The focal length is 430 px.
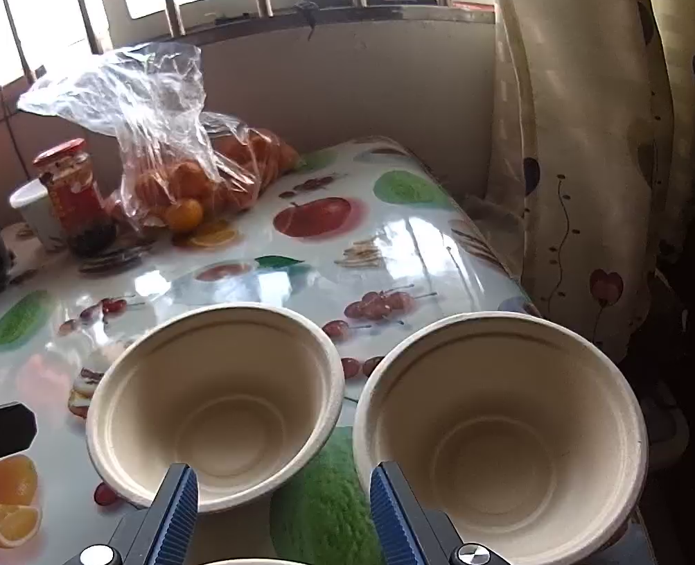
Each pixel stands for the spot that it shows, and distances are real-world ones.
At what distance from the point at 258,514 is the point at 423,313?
17.5 cm

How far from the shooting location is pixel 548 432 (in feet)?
0.634

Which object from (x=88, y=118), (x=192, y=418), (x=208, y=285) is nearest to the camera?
(x=192, y=418)

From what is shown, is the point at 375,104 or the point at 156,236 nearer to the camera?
the point at 156,236

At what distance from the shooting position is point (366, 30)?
1.898 ft

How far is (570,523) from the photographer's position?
0.459ft

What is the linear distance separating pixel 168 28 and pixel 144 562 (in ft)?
2.367

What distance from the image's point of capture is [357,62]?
601 millimetres

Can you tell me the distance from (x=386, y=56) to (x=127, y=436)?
2.055 ft

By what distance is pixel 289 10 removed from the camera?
57.3 centimetres

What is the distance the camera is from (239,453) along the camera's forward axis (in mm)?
213

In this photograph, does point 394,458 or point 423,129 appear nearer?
point 394,458

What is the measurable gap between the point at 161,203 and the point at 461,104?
1.616 ft

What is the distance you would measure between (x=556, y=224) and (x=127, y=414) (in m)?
0.452

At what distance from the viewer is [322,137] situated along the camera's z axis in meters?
0.651

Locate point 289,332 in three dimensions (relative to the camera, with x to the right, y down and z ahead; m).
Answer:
(-0.031, 0.027, 0.227)

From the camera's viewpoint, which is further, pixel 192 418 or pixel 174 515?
pixel 192 418

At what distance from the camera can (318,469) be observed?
20.7 cm

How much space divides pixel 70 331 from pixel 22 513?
7.19 inches

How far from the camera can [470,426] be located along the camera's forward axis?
0.687 feet

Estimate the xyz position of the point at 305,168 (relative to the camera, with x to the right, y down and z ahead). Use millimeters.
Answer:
(-53, -158, 570)

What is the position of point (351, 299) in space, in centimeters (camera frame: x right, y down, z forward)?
(0.3, 1.2, 32.2)

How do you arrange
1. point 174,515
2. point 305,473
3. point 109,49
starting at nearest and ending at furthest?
point 174,515
point 305,473
point 109,49
